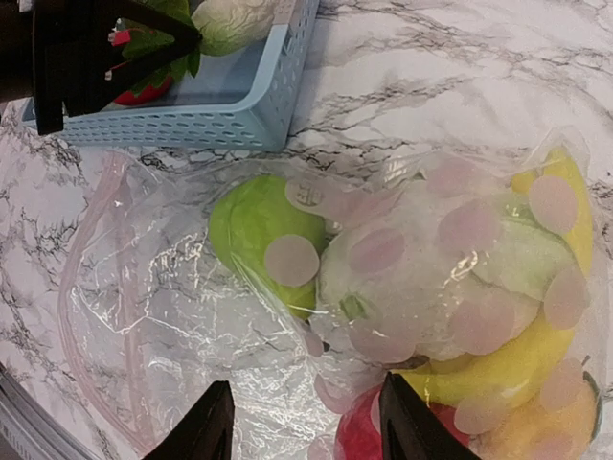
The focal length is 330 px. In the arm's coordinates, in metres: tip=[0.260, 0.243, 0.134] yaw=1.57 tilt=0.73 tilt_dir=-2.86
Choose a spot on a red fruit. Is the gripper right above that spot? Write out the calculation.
Red fruit: pixel (358, 440)
Spot straight below the gripper: (334, 359)
Error right in the image ≈ 0.012 m
Error up in the image ≈ -0.043 m
Image right, in the arm's axes = (cos(yaw), sin(yaw)) = (cos(1.57), sin(1.57)) = (0.001, 1.000)
Image up, in the arm's axes = (-sin(yaw), cos(yaw)) = (-1.000, 0.001)
Move = error right * image right + error up * image up = 0.012 * (0.001, 1.000) + (-0.043) * (-1.000, 0.001) = (0.043, 0.012) m
New position = tip + move = (0.260, 0.243) + (0.043, 0.012) = (0.303, 0.255) m
Length of the move = sqrt(0.043^2 + 0.012^2) = 0.045 m
Lined up (within 0.02 m)? 0.045 >= 0.02, so no
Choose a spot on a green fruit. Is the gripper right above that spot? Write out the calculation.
Green fruit: pixel (254, 215)
Spot straight below the gripper: (334, 359)
Error right in the image ≈ -0.039 m
Error up in the image ≈ 0.073 m
Image right, in the arm's axes = (cos(yaw), sin(yaw)) = (cos(1.57), sin(1.57)) = (0.001, 1.000)
Image up, in the arm's axes = (-sin(yaw), cos(yaw)) = (-1.000, 0.001)
Move = error right * image right + error up * image up = -0.039 * (0.001, 1.000) + 0.073 * (-1.000, 0.001) = (-0.073, -0.039) m
New position = tip + move = (0.260, 0.243) + (-0.073, -0.039) = (0.187, 0.204) m
Length of the move = sqrt((-0.073)^2 + (-0.039)^2) = 0.083 m
Lined up (within 0.02 m)? 0.083 >= 0.02, so no
